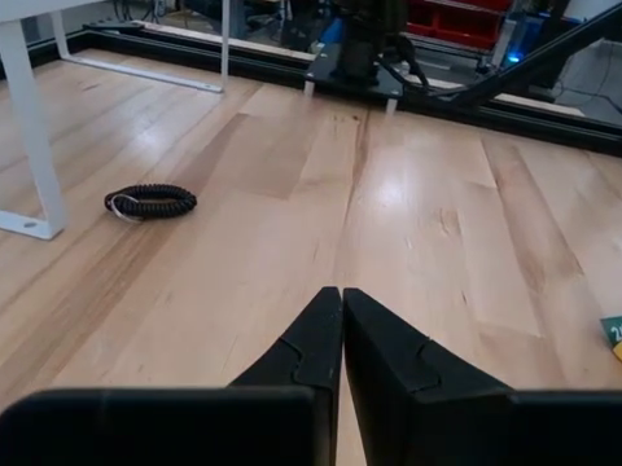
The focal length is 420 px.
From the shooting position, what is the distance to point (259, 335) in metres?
0.225

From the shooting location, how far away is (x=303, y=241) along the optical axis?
0.969 ft

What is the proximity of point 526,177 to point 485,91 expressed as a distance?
143 mm

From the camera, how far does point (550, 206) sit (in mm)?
395

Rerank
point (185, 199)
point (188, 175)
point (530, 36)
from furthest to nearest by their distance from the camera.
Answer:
point (530, 36) → point (188, 175) → point (185, 199)

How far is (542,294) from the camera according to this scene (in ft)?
0.948

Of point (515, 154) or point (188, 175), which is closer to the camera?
point (188, 175)

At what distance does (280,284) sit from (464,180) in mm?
241

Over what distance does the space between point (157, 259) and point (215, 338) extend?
72mm

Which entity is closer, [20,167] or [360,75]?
[20,167]

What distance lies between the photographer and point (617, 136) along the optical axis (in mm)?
528

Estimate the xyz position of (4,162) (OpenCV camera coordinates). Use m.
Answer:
(-0.237, -0.055, 0.318)

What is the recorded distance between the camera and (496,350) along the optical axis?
24.2 centimetres

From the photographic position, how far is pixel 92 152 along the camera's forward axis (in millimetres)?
350

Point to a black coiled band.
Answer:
(150, 202)

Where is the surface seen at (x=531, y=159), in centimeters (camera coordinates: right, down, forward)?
(25.0, -8.3, 47.8)

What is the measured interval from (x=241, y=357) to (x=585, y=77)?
160.92 inches

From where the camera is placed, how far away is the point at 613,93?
3.377m
